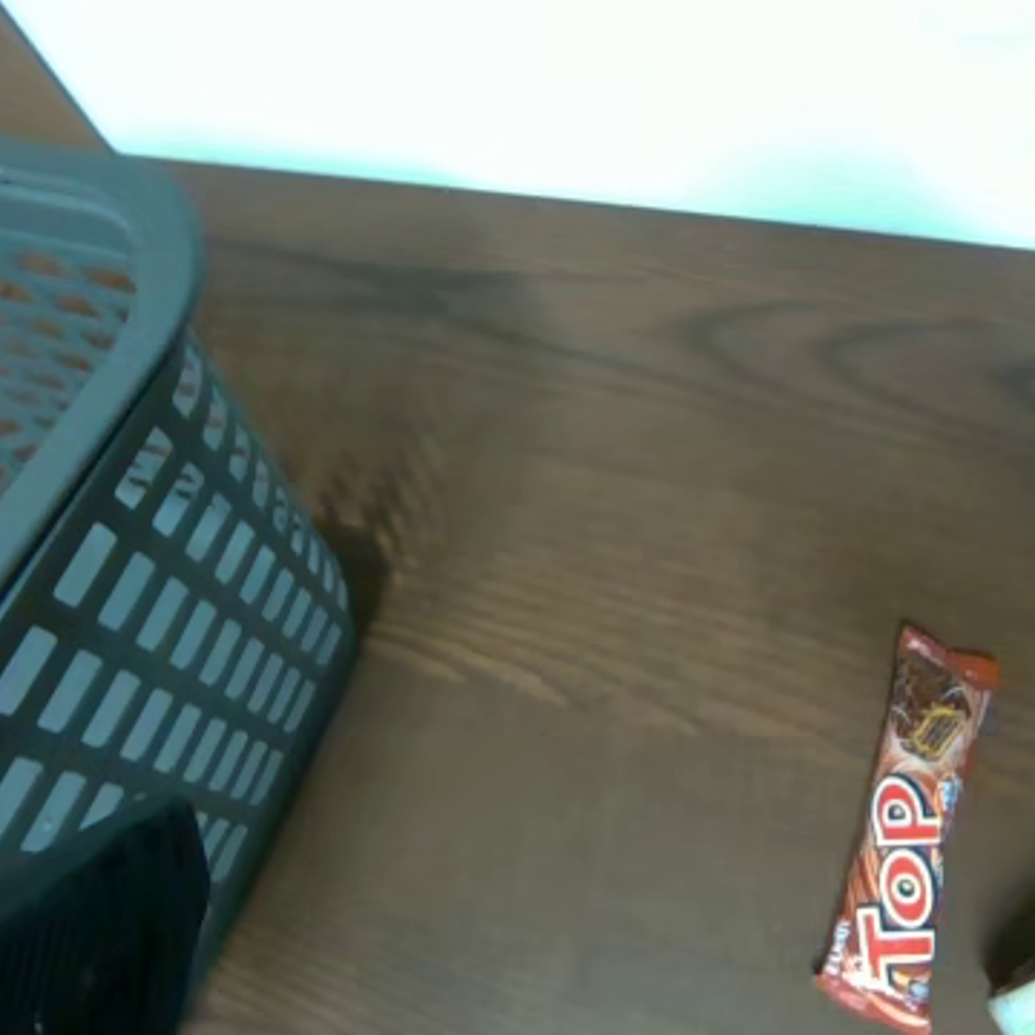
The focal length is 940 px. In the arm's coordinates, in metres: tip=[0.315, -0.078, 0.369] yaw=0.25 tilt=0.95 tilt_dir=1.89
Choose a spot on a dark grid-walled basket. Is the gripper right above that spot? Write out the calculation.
Dark grid-walled basket: at (35, 619)
Spot straight below the gripper: (712, 979)
Offset right in the image ≈ -0.194 m
Offset up in the image ≈ 0.088 m
Image right, in the arm's axes = (cos(yaw), sin(yaw)) = (cos(0.25), sin(0.25)) = (0.969, 0.247)
Image up, in the arm's axes = (-sin(yaw), cos(yaw)) = (-0.247, 0.969)
Move = offset right × image right + offset up × image up = -0.194 × (0.969, 0.247) + 0.088 × (-0.247, 0.969) = (-0.210, 0.037) m
Goal = tip + move = (0.315, -0.078) + (-0.210, 0.037) = (0.105, -0.041) m
Distance to move = √((-0.210)² + 0.037²) = 0.213 m
Lined up (within 0.02 m)? 0.213 ≥ 0.02, so no
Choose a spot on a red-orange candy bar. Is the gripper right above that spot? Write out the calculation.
Red-orange candy bar: at (878, 961)
Spot straight below the gripper: (712, 979)
Offset right in the image ≈ 0.074 m
Offset up in the image ≈ 0.007 m
Image right, in the arm's axes = (cos(yaw), sin(yaw)) = (cos(0.25), sin(0.25)) = (0.969, 0.247)
Image up, in the arm's axes = (-sin(yaw), cos(yaw)) = (-0.247, 0.969)
Move = offset right × image right + offset up × image up = 0.074 × (0.969, 0.247) + 0.007 × (-0.247, 0.969) = (0.070, 0.025) m
Goal = tip + move = (0.315, -0.078) + (0.070, 0.025) = (0.385, -0.053) m
Distance to move = √(0.070² + 0.025²) = 0.074 m
Lined up (within 0.02 m)? 0.074 ≥ 0.02, so no
